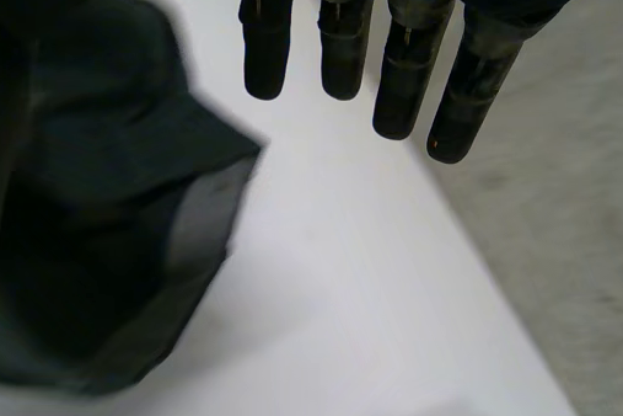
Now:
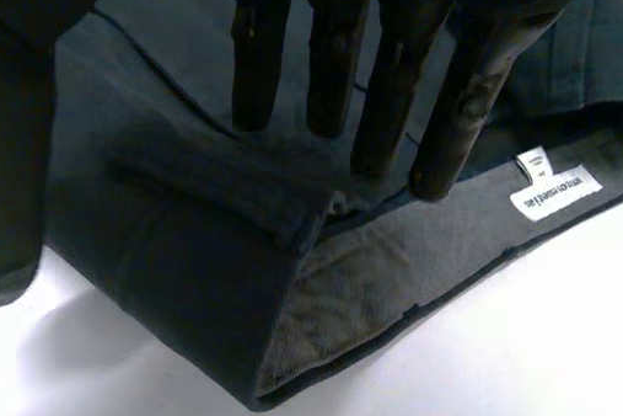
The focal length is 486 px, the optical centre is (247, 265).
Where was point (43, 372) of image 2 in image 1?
out of view
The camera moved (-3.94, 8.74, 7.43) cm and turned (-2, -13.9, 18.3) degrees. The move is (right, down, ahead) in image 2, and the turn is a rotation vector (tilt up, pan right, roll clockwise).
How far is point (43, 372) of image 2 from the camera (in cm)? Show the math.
Same point in image 1: out of view, so can't triangulate
Depth by eye ≈ 14.0 cm
